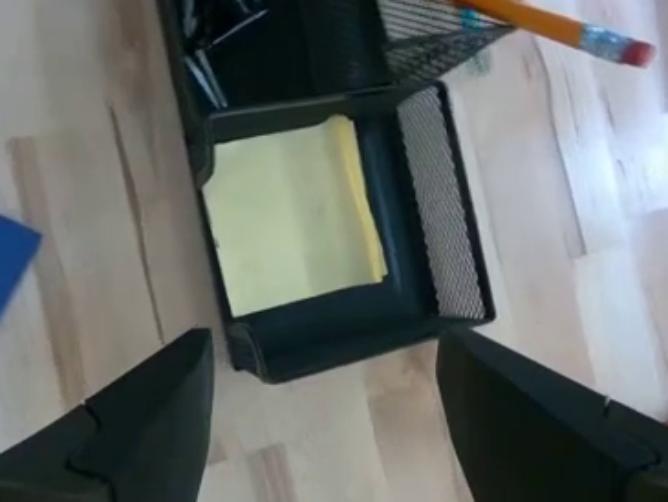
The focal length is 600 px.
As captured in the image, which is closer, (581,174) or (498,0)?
(498,0)

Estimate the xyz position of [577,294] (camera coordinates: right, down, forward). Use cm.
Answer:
(13.0, 2.3, 33.3)

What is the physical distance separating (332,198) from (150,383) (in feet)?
0.678

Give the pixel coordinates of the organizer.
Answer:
[324,151]

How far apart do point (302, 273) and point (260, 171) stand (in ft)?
0.165

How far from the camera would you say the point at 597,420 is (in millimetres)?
72

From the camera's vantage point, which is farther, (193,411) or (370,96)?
(370,96)

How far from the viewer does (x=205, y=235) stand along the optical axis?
0.245 metres

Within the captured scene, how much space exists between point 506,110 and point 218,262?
17.7 cm

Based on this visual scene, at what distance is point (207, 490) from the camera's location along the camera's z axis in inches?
10.00

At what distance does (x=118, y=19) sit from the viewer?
25.4 centimetres

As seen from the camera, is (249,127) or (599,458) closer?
(599,458)

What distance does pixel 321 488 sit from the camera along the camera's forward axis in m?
0.273

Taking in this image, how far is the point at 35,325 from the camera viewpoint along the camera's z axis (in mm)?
234

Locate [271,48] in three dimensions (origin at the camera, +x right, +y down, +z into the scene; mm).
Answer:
(-29, -92, 270)

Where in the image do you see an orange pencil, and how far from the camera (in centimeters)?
[506,13], 18.5 centimeters

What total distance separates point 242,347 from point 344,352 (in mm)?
46

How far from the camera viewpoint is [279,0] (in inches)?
10.77

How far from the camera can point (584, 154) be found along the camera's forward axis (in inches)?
13.43
